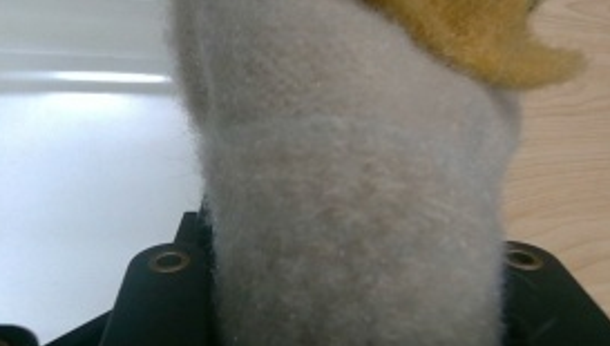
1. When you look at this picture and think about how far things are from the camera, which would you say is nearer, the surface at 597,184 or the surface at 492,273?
The surface at 492,273
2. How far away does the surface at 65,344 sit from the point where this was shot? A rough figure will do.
Around 7 centimeters
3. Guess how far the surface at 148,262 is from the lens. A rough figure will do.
Around 8 centimeters
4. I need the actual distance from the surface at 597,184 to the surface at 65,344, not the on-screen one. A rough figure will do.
Around 38 centimeters
